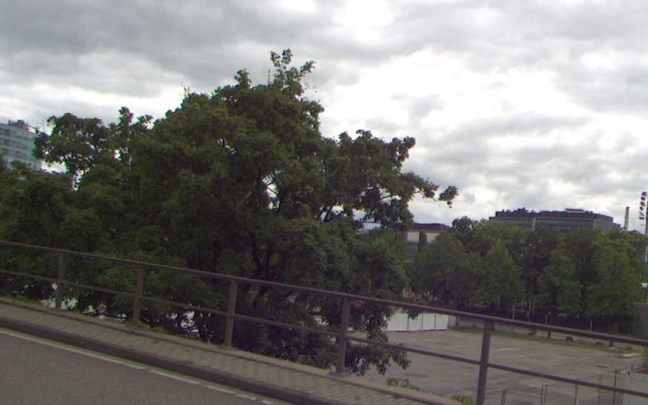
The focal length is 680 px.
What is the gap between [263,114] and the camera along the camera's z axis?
12.5 metres

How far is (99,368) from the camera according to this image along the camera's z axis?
8865 mm

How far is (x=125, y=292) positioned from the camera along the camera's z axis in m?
12.2

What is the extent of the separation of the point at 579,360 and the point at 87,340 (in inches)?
2101

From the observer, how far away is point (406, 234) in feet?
56.6

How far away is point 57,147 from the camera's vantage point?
54.2ft

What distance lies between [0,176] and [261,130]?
21.6ft

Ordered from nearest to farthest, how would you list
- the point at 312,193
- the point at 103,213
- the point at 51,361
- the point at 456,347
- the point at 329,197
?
the point at 51,361
the point at 312,193
the point at 329,197
the point at 103,213
the point at 456,347

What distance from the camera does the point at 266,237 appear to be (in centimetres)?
1271

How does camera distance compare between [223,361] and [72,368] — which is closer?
[72,368]

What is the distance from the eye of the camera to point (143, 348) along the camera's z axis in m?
9.86

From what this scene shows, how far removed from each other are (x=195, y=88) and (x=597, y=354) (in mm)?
58226

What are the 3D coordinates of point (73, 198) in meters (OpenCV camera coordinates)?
(-5.30, -0.03, 16.02)

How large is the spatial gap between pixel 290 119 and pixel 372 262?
112 inches

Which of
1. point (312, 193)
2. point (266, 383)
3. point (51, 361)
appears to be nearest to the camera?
point (266, 383)

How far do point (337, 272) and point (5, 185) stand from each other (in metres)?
8.80

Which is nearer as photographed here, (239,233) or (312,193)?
(312,193)

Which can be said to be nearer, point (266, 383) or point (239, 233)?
point (266, 383)

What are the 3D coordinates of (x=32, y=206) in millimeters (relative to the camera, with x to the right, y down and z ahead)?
(-5592, 139, 14602)

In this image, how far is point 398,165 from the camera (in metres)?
16.2

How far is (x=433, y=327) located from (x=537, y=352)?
17695 mm

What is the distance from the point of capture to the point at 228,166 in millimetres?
12418

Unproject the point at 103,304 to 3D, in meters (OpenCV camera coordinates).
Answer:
(-4.19, 1.95, 14.01)
